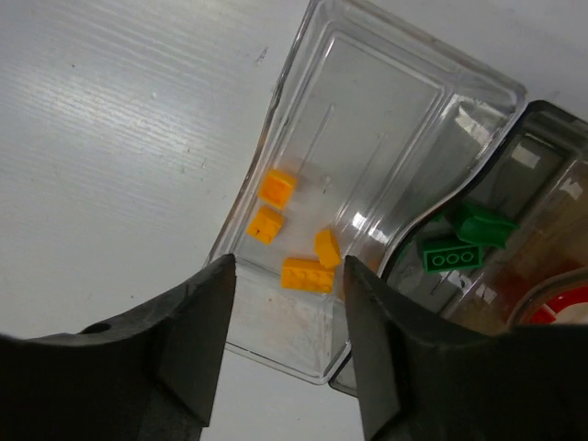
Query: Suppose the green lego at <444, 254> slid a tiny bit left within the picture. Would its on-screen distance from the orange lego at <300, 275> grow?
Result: no
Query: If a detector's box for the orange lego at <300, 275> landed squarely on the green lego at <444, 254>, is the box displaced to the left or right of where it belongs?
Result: right
